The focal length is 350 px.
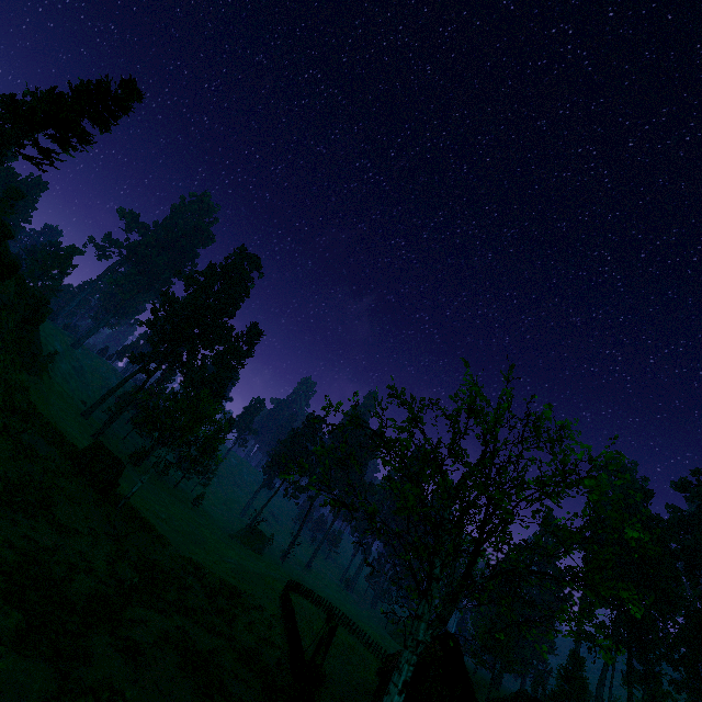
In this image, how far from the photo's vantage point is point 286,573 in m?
62.2

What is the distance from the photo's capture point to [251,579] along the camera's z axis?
121 feet

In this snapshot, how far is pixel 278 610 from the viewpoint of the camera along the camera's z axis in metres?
32.5

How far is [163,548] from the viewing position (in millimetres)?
26203

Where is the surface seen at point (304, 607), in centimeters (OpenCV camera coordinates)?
(-507, 2784, 3816)

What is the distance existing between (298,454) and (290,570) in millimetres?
22266

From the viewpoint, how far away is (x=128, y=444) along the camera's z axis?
68.3 meters

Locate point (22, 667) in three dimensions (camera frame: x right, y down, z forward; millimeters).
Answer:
(-9118, 8783, 9742)

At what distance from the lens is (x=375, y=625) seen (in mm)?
67375

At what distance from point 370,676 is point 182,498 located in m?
42.3

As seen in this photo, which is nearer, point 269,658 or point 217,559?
point 269,658

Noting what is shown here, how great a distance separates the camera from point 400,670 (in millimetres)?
12297

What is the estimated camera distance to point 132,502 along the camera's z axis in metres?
33.1

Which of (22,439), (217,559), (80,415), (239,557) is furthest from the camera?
(80,415)

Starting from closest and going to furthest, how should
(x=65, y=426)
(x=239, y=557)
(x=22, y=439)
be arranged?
(x=22, y=439) < (x=65, y=426) < (x=239, y=557)

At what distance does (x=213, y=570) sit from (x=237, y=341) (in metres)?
44.3

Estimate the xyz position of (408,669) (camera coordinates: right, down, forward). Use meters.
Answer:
(2.02, 11.16, 12.29)

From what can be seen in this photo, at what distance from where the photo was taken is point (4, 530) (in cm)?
1469

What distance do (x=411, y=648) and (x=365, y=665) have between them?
1499 inches

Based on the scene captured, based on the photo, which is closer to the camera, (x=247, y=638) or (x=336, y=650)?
(x=247, y=638)

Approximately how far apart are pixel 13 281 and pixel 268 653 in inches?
1284

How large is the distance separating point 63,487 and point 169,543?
1364 centimetres

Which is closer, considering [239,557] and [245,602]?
[245,602]
